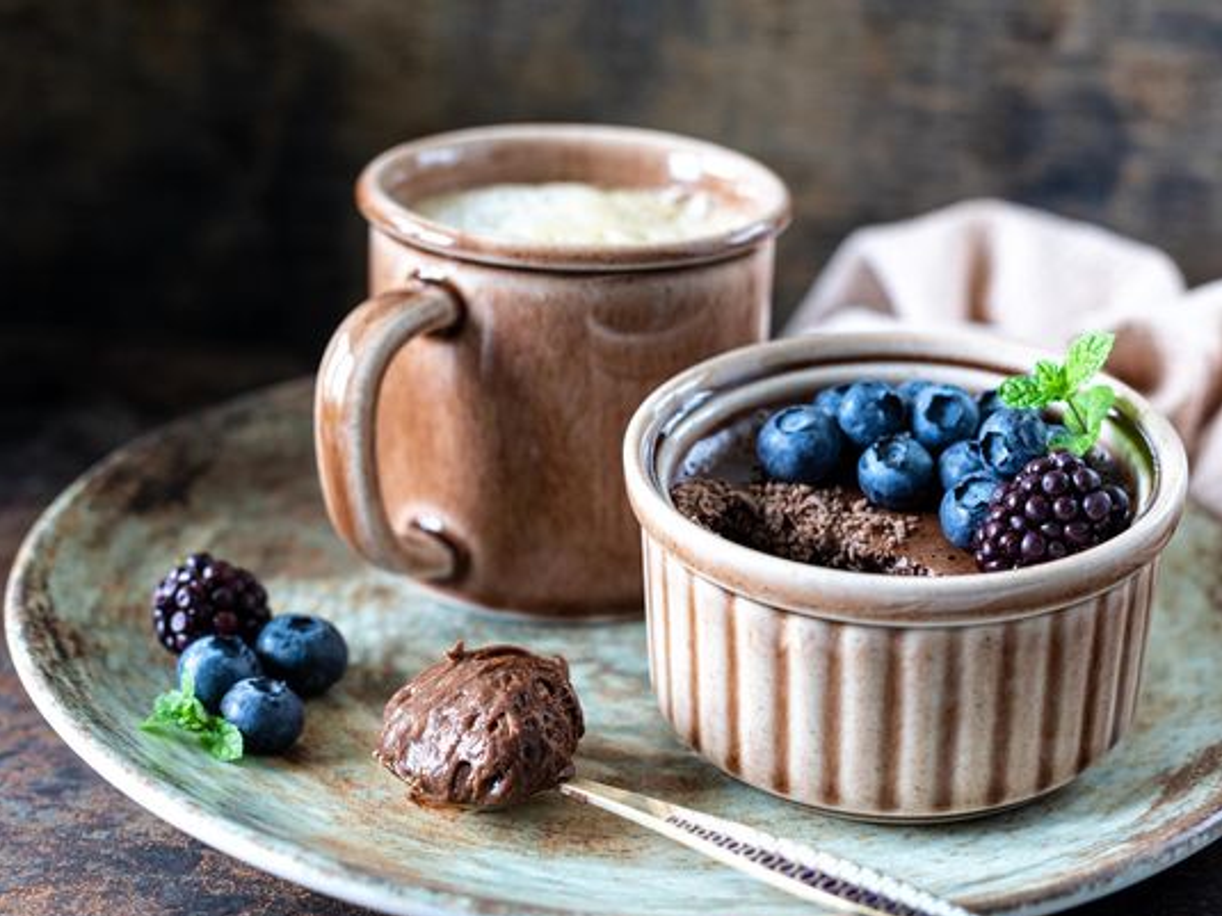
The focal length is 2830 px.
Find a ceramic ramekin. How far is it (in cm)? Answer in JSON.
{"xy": [889, 640], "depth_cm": 44.0}
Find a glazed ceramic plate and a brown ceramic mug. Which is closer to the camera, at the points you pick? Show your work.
Glazed ceramic plate: pixel (556, 841), depth ~ 45.7 cm
Brown ceramic mug: pixel (526, 364), depth ~ 50.8 cm
Compare the depths: 45.7 < 50.8
Closer: glazed ceramic plate
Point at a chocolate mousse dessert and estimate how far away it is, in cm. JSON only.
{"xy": [919, 473], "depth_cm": 47.7}
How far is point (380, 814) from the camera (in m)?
0.464
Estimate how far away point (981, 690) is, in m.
0.446
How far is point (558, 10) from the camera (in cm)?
67.4
